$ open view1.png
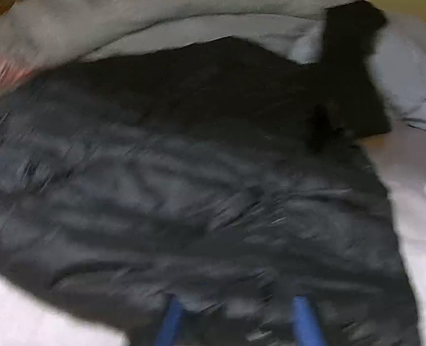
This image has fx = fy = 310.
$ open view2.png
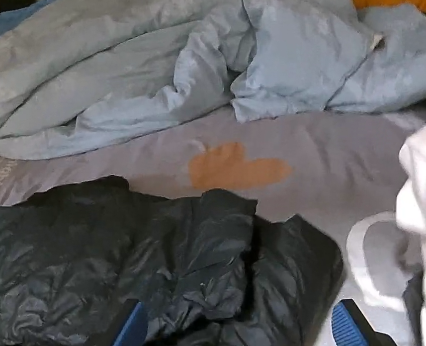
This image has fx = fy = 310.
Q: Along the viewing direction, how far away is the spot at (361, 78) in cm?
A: Approximately 44.6 centimetres
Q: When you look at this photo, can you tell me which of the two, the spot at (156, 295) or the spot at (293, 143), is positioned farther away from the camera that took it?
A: The spot at (293, 143)
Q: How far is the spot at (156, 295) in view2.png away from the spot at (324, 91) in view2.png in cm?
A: Approximately 42.4 centimetres
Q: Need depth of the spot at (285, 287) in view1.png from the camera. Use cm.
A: Approximately 16.3 centimetres
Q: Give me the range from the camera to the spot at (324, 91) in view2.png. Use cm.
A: Approximately 47.3 centimetres
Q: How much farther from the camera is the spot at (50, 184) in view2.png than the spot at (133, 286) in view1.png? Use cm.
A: 30.0 centimetres
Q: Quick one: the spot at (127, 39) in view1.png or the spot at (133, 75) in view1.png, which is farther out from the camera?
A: The spot at (127, 39) in view1.png
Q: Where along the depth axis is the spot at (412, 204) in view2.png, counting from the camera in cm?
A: Approximately 15.3 centimetres
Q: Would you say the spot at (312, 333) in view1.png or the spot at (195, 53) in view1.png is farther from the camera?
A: The spot at (195, 53) in view1.png
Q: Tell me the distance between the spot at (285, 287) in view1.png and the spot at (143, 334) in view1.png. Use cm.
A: Approximately 10.0 centimetres
